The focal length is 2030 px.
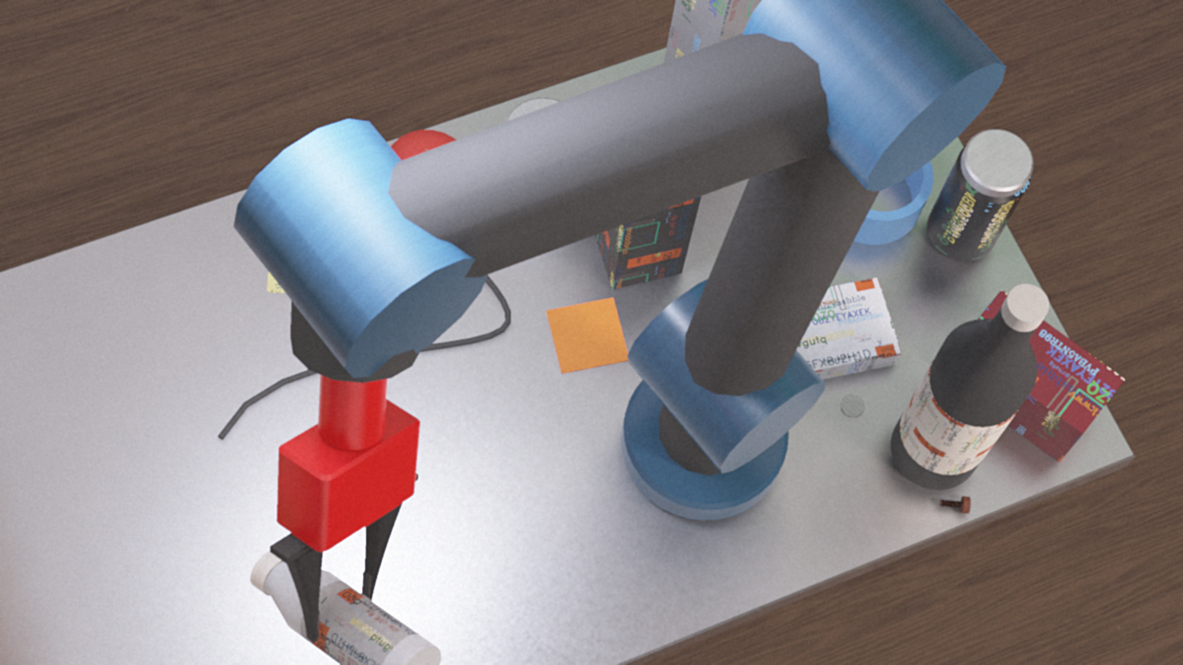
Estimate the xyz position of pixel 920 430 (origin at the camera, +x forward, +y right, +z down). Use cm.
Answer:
(162.9, 26.4, 7.9)

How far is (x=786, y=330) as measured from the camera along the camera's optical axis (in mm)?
1413

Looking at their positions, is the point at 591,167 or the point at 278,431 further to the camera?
the point at 278,431

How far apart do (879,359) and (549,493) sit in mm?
304

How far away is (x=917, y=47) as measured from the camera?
1129 mm

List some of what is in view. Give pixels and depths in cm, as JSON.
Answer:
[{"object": "coin", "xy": [852, 405], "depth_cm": 172.9}, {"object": "bottle", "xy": [969, 393], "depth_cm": 153.0}]

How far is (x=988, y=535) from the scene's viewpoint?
7.674ft

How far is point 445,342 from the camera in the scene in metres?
1.724

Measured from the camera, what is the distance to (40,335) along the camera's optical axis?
1708mm

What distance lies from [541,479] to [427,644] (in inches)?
13.95

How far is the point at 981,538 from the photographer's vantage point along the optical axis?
2.337 meters

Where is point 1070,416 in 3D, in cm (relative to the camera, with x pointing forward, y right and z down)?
(166.3, 39.2, 6.8)

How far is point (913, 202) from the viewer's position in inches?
69.22

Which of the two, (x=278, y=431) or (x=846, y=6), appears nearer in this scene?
(x=846, y=6)

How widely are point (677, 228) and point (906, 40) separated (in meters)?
0.563

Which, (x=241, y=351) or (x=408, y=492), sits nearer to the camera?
(x=408, y=492)

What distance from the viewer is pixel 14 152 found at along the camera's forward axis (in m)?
2.450

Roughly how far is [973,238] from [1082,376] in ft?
0.509
